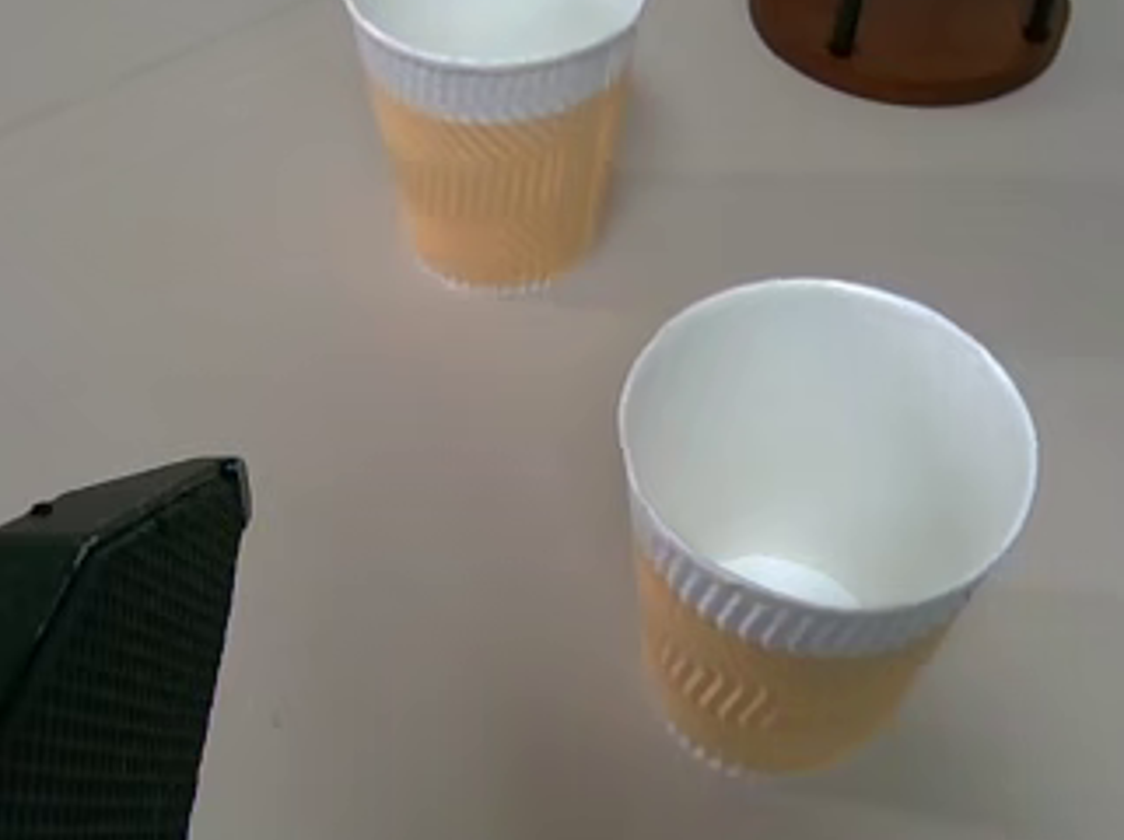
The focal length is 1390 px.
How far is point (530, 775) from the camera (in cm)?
29.1
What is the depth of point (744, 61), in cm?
44.3
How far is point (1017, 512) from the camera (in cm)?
22.3
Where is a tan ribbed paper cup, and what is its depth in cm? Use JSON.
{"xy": [831, 453], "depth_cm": 27.7}
